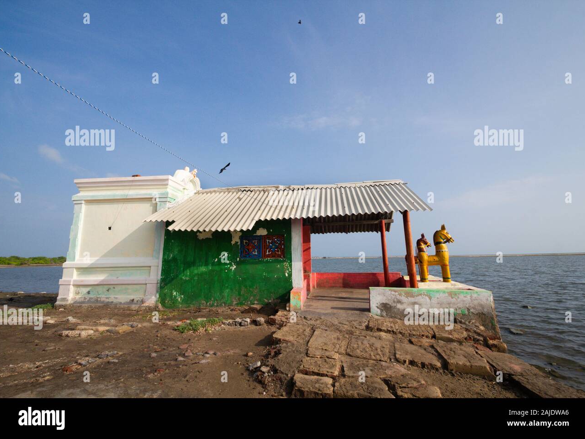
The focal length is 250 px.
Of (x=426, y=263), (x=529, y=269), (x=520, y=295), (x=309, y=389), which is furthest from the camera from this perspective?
(x=529, y=269)

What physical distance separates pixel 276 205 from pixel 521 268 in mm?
53411

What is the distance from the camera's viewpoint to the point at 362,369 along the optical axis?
11.7ft

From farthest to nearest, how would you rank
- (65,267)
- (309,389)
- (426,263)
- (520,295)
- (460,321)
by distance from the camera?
(520,295) → (65,267) → (426,263) → (460,321) → (309,389)

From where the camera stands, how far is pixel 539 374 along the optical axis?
367 centimetres

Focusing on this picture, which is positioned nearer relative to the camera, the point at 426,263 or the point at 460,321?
the point at 460,321

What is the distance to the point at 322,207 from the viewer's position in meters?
7.71

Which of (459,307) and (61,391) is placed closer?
(61,391)

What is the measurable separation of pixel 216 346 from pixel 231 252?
131 inches

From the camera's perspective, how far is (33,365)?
4249mm

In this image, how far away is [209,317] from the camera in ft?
23.1

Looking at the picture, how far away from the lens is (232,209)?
831 centimetres

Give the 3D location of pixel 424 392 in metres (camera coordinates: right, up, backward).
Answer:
(1.57, -2.06, -3.01)

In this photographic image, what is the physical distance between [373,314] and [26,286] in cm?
3320

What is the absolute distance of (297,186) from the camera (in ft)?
32.4

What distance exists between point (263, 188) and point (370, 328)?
6.43m

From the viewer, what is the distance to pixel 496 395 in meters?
3.31

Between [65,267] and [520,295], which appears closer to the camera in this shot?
[65,267]

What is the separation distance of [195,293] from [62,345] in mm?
3207

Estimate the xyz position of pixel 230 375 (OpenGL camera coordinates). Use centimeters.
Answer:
(-92, -232, -377)

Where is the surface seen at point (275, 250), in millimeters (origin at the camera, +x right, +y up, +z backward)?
(-523, -941, -7815)

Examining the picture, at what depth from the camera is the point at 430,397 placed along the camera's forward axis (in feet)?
9.58
